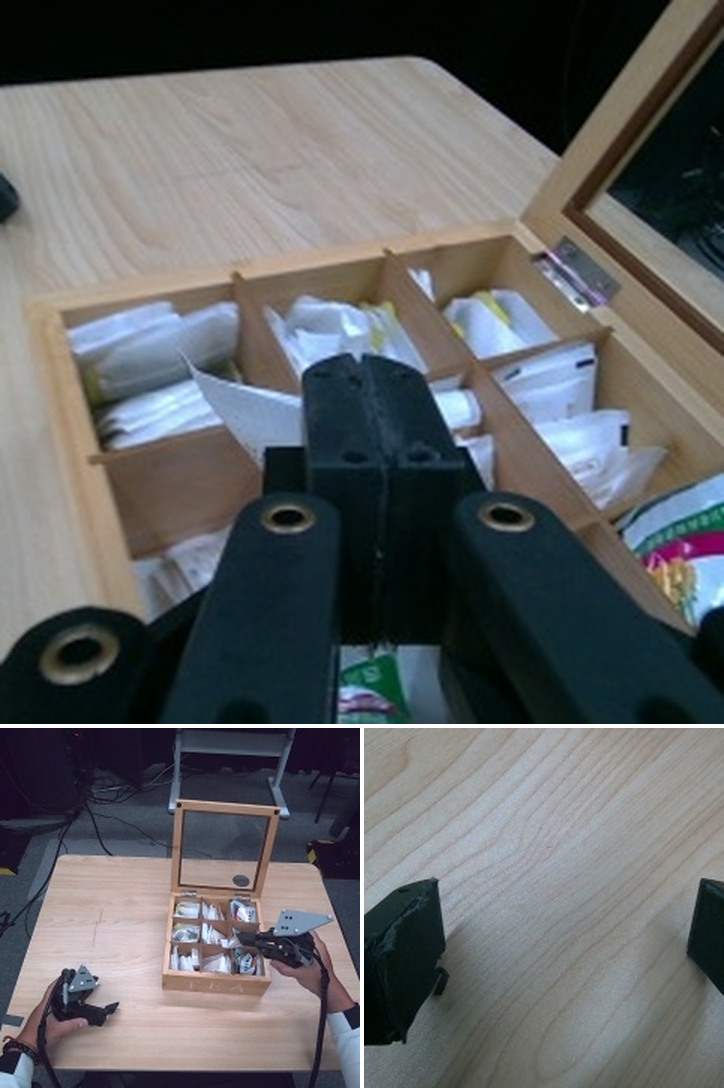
Question: I'm checking: pixel (251,532) further than 0.04 m from the camera? Write 1 for yes and 0 for no.
Answer: 1

Question: Compute the depth of pixel (266,77) in camera coordinates. I need it in m. Number only.
Answer: 0.557

Question: Which is further into the scene, pixel (255,481) or pixel (415,493)?
Answer: pixel (255,481)

Question: Okay, pixel (583,537) versus pixel (393,481): which one's closer to the camera?
Answer: pixel (393,481)

Question: Pixel (157,104) — depth in m? Number only.
Answer: 0.491

